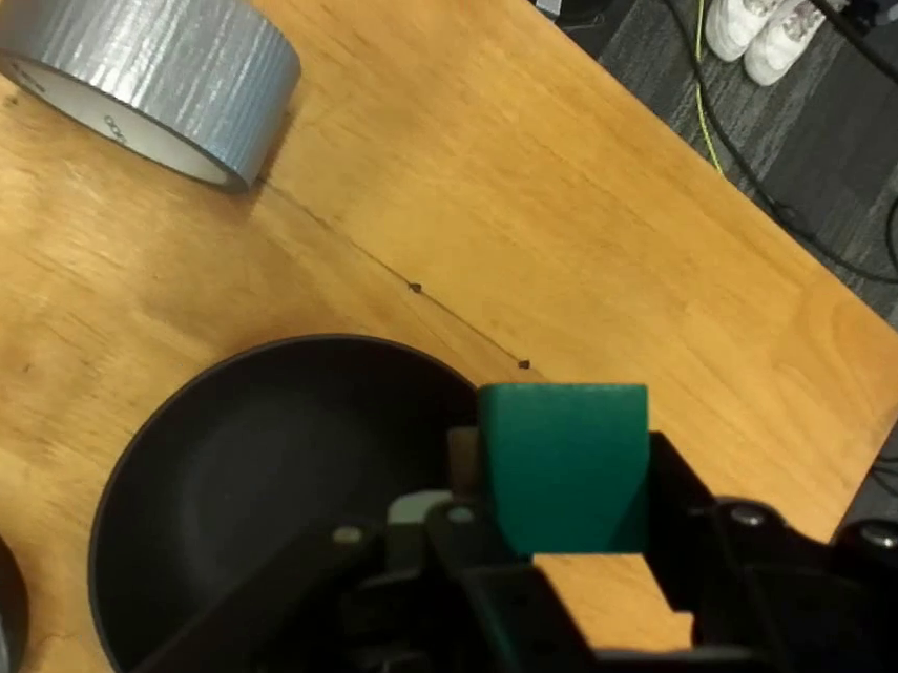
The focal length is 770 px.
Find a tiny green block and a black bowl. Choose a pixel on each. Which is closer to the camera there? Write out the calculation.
Tiny green block: at (560, 430), depth ~ 15.0 cm
Black bowl: at (294, 439), depth ~ 34.4 cm
Compare the depths: 15.0 < 34.4
Closer: tiny green block
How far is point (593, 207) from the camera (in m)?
0.387
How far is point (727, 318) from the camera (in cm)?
41.9
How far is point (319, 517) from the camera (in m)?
0.354
